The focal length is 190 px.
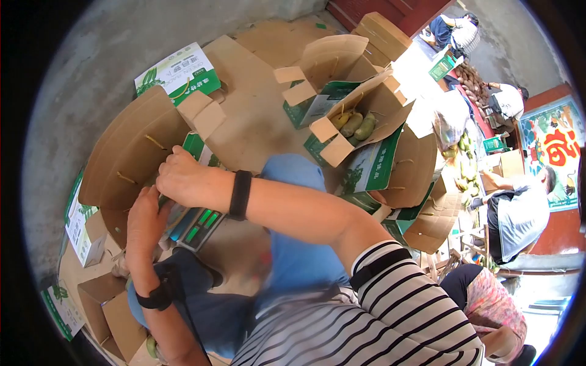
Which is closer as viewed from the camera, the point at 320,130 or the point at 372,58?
the point at 320,130

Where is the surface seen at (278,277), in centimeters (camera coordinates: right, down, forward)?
(-6.4, 19.9, 39.6)

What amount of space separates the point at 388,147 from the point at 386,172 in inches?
3.62

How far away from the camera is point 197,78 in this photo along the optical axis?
563 mm

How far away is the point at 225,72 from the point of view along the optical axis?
747mm

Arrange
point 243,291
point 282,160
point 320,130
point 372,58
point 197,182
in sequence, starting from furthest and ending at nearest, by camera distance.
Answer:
1. point 372,58
2. point 243,291
3. point 320,130
4. point 282,160
5. point 197,182

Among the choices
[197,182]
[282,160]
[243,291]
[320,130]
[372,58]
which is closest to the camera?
[197,182]

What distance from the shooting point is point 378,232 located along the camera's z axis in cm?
23.4

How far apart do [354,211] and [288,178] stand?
0.354 feet

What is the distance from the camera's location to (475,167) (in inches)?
43.24

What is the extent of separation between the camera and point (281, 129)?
0.786 metres

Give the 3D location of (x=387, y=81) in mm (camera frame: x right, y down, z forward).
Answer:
(336, -454, 636)

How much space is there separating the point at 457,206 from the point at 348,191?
47.3cm

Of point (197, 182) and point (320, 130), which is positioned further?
point (320, 130)

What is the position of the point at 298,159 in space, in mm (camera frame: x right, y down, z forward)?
(-14, -50, 303)

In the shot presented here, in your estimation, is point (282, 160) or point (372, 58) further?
point (372, 58)

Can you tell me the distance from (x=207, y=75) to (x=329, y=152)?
0.595 metres

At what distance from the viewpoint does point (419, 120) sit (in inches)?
41.47

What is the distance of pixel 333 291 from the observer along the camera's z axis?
1.194 ft

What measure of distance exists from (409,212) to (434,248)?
0.615 ft

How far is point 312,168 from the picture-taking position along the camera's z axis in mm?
305

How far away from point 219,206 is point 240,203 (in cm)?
2.7

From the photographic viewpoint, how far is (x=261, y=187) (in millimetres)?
228
